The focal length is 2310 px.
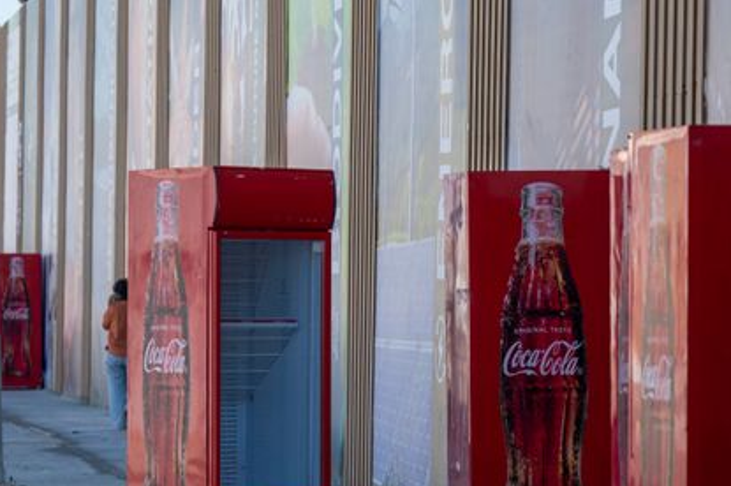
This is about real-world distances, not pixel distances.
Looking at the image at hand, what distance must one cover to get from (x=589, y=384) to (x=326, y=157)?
35.4 ft

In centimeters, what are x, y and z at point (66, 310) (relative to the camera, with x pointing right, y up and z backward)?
(-552, -125, -4255)

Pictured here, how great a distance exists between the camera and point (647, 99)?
14.5m

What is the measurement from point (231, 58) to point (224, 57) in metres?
0.58

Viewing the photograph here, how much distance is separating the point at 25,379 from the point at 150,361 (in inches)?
1241

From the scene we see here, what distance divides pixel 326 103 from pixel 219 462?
10.7 m

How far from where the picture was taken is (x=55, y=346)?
43.8 metres

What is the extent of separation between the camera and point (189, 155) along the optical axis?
31902 millimetres

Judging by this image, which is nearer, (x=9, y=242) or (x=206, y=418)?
(x=206, y=418)

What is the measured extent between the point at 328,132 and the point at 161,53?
40.6 ft

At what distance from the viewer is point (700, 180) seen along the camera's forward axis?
30.6 ft

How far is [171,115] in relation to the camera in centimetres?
3392

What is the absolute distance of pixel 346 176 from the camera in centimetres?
2221

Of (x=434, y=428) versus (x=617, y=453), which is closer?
(x=617, y=453)

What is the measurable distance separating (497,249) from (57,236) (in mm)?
33262

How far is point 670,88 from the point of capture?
46.5ft

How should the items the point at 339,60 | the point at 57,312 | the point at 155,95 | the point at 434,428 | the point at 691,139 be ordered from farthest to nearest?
1. the point at 57,312
2. the point at 155,95
3. the point at 339,60
4. the point at 434,428
5. the point at 691,139

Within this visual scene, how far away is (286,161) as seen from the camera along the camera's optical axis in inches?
997

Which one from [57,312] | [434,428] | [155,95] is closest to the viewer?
[434,428]

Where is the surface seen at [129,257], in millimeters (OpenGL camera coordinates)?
(-1377, -87, -13494)

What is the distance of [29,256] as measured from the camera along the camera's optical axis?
4453cm

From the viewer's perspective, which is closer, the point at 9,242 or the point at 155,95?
the point at 155,95

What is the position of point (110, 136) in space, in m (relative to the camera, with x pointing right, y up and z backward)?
(-4.37, 1.82, -39.69)
